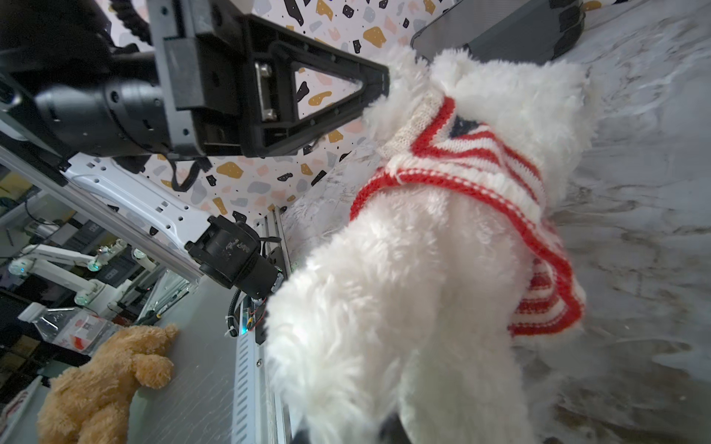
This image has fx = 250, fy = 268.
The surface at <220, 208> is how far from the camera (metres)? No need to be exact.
0.69
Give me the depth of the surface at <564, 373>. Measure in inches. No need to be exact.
7
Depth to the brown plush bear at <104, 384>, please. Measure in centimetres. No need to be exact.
41
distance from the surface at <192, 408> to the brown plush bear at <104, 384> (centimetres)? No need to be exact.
17
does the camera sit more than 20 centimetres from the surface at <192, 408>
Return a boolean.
True
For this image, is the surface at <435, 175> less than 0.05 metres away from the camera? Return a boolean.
False
